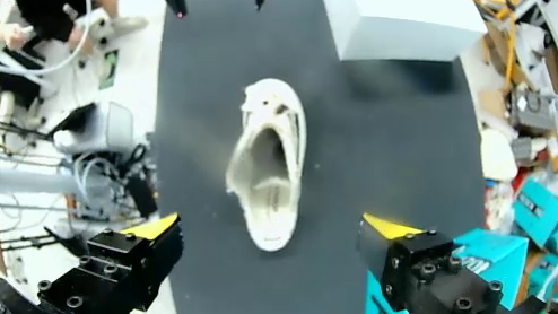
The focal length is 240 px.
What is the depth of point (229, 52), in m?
0.438
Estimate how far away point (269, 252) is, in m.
0.372
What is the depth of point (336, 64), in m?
0.425
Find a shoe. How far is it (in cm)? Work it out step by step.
Location: (263, 176)
Endpoints: (256, 244), (275, 79)
Apparent size = sqrt((275 - 256)^2 + (244 - 79)^2) = 166 px
Actual size: about 25.8 cm
Distance = focal length * actual size / apparent size = 240 * 25.8 / 166 = 37.3 cm
